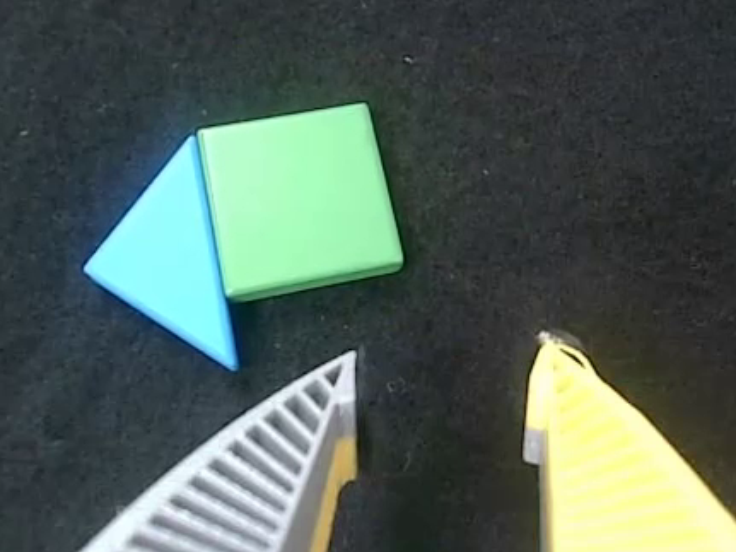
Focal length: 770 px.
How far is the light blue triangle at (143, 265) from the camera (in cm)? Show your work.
Real size ~ 2.3 cm
Opposite edges: (90, 275), (216, 252)
Size in the image = sqrt((216 - 90)**2 + (275 - 252)**2) = 128 px
Depth = focal length * real size / size in the image = 770 * 2.3 / 128 = 13.8 cm
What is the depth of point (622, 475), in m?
0.102
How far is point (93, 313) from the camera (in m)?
0.152
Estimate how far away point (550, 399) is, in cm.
12.3
